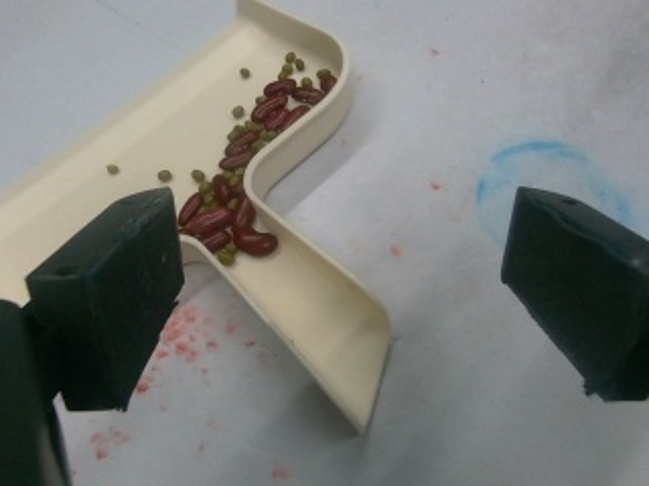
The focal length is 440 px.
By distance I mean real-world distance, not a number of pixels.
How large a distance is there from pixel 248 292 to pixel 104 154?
4.16 inches

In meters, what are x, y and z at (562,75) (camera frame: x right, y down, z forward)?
(0.092, -0.065, 0.170)

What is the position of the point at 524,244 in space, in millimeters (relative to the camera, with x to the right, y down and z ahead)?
(42, 0, 92)

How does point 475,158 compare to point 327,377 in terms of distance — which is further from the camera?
point 475,158

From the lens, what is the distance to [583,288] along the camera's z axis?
0.077 meters

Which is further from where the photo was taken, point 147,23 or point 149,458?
point 147,23

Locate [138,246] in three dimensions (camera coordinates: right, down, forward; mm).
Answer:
(-36, 1, 84)

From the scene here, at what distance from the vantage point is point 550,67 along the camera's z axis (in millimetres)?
173

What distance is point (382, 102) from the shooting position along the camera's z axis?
0.595ft

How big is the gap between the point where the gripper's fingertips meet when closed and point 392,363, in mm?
48

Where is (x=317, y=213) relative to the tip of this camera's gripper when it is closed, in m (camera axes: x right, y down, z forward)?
(-0.006, -0.006, 0.052)

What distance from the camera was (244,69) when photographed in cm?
20.4

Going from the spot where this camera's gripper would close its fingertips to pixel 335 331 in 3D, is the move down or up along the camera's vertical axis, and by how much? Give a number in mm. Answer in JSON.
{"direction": "down", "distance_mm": 32}

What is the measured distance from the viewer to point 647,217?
135 mm

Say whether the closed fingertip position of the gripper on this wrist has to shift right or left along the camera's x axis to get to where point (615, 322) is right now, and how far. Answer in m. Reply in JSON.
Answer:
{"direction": "right", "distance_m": 0.043}

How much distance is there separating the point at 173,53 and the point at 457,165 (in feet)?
0.530

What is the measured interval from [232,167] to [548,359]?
12.8 cm

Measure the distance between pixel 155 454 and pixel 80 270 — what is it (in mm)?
83

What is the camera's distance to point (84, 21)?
0.265 metres

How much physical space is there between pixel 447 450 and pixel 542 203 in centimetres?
6.9

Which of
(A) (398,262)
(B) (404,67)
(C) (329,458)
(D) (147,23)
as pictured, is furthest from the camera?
(D) (147,23)

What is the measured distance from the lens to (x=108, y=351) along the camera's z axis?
0.239ft

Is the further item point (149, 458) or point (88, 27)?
point (88, 27)

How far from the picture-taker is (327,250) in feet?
0.497

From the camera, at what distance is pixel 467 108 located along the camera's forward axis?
0.171 metres

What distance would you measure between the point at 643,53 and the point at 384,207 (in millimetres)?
117

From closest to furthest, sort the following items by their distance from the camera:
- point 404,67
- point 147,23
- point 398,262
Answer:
point 398,262 → point 404,67 → point 147,23
